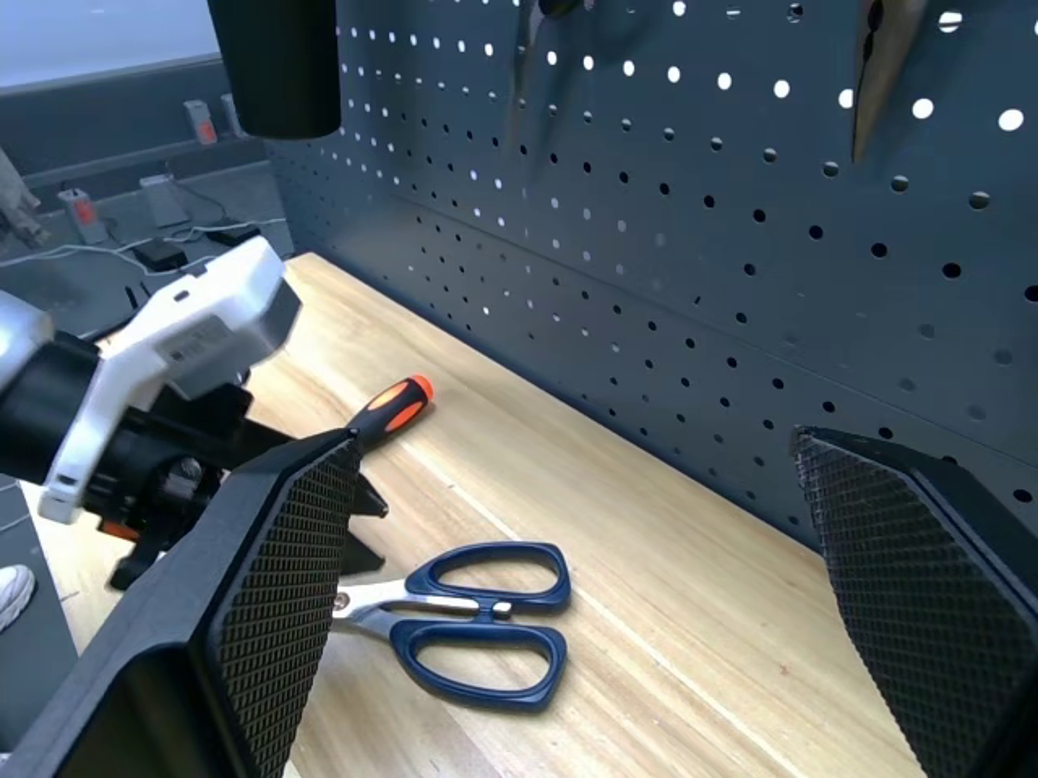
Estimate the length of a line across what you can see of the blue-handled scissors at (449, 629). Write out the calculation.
Actual size ≈ 7.9 cm
Edge pixels: (444, 698), (455, 549)
Apparent size = √((455 - 444)² + (698 - 549)²) = 149 px
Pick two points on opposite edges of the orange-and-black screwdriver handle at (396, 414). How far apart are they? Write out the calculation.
Actual size ≈ 2.7 cm
Edge pixels: (381, 394), (405, 427)
Apparent size = √((405 - 381)² + (427 - 394)²) = 41 px
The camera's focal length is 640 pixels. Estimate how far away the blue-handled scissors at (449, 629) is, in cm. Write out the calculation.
Depth = focal length × actual size / apparent size = 640 × 7.9 / 149 = 33.9 cm
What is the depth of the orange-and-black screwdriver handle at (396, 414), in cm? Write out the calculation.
Depth = focal length × actual size / apparent size = 640 × 2.7 / 41 = 42.1 cm
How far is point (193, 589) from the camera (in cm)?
6.3
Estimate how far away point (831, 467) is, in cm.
9.4
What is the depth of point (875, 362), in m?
0.278
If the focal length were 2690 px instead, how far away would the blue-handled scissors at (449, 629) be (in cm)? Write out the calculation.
Depth = focal length × actual size / apparent size = 2690 × 7.9 / 149 = 142.6 cm
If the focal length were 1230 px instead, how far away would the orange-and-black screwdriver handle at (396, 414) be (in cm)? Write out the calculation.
Depth = focal length × actual size / apparent size = 1230 × 2.7 / 41 = 81.0 cm
